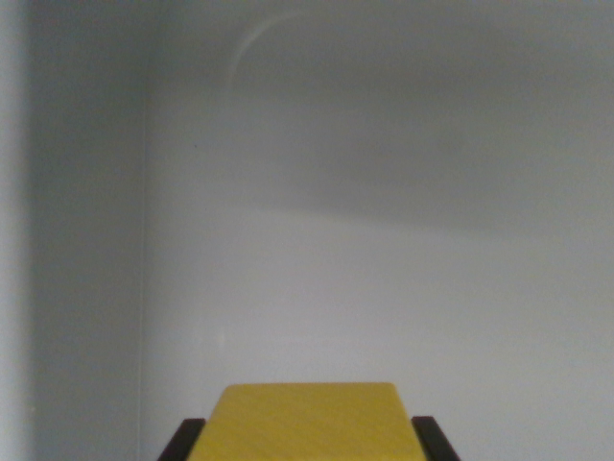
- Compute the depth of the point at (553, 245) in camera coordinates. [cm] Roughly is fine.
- 30 cm
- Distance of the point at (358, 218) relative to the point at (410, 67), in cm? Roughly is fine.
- 8 cm
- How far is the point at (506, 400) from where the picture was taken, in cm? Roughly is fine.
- 30 cm
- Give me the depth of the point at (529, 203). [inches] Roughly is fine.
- 12 in
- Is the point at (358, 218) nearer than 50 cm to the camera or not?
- Yes
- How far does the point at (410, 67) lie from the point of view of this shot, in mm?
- 287 mm
